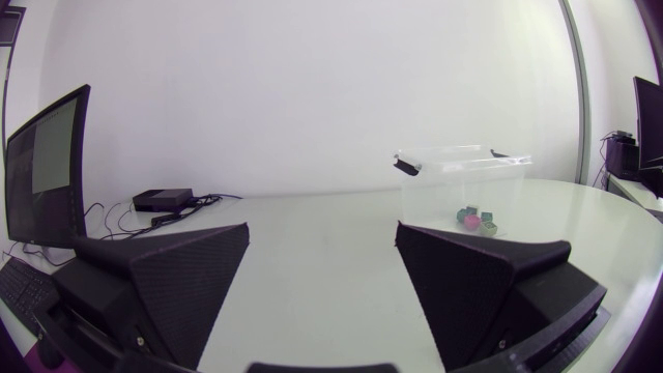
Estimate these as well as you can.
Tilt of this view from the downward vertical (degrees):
74
